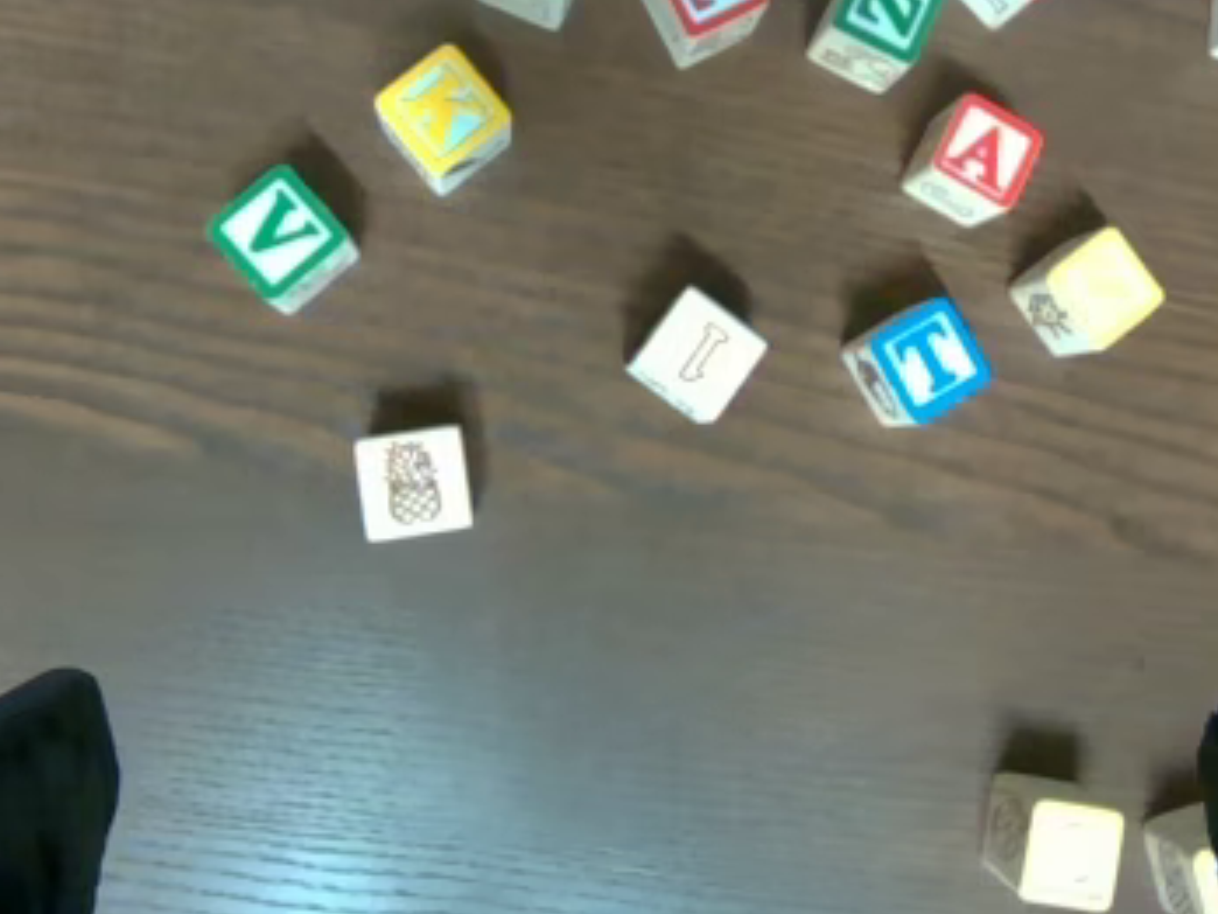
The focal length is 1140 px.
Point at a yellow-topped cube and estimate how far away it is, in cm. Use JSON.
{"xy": [442, 113], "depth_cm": 33.8}
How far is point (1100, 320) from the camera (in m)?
0.360
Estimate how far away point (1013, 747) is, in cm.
37.5
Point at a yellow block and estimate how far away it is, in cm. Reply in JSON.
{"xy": [1104, 285], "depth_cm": 36.1}
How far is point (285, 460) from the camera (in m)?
0.353
